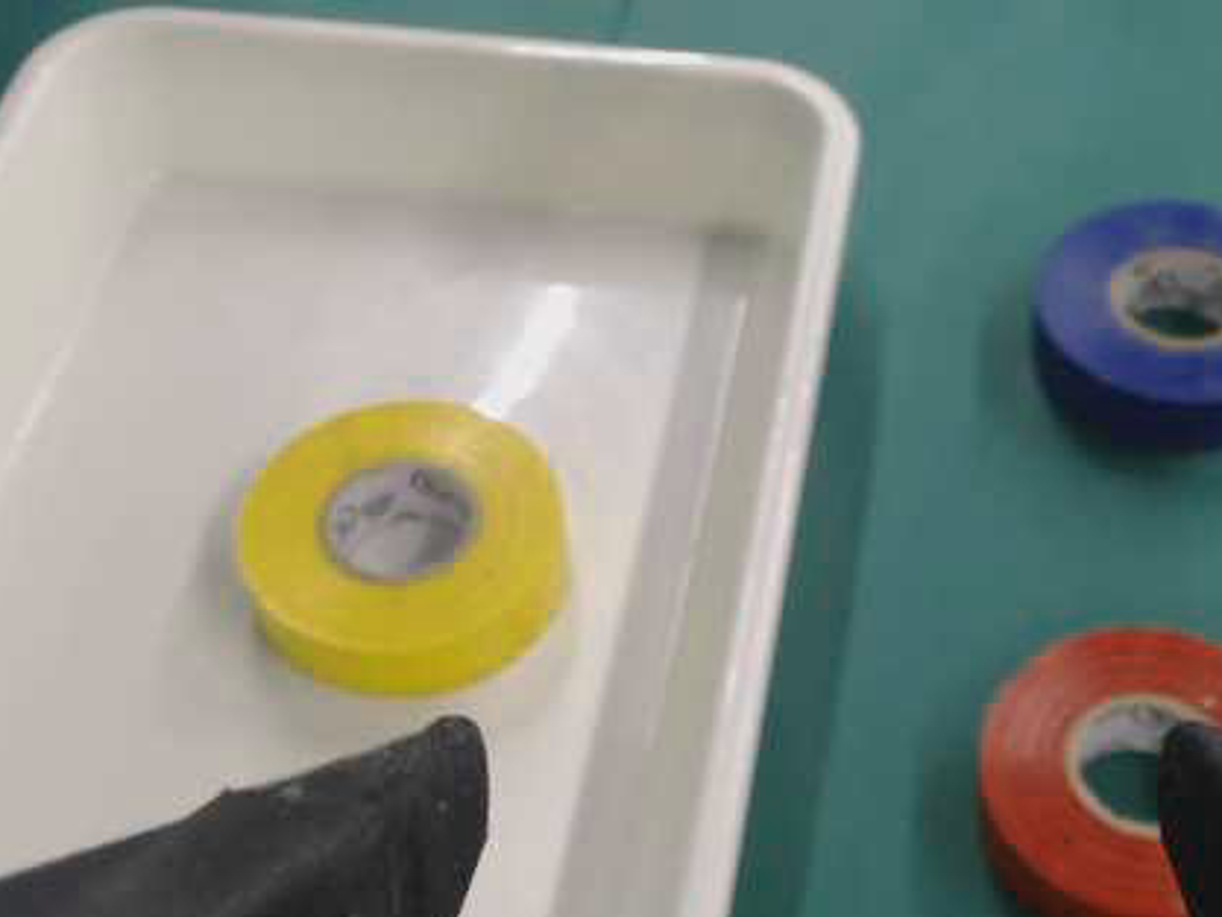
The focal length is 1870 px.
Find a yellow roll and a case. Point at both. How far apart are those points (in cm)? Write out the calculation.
Yellow roll: pixel (523, 528), depth ≈ 42.7 cm
Case: pixel (130, 385), depth ≈ 48.5 cm
Difference in the image plane ≈ 11.9 cm
Depth difference = 48.5 - 42.7 = 5.8 cm
Distance = √(difference in the image plane² + depth difference²) = √(11.9² + 5.8²) = 13.2 cm
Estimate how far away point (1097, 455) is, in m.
0.47
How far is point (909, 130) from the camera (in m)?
0.55
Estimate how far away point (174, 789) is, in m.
0.41
